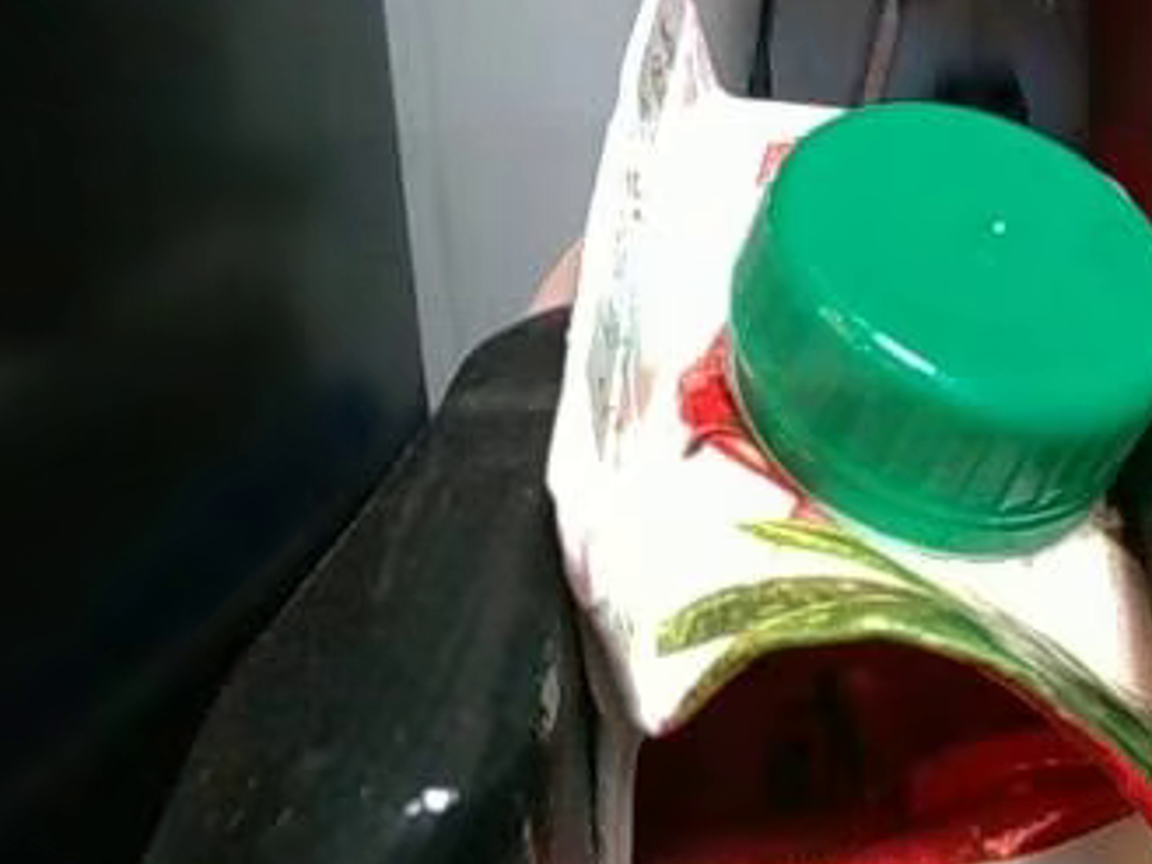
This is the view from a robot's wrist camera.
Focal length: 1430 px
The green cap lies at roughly 7.6 cm from the camera.
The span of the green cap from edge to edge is 2.4 cm.
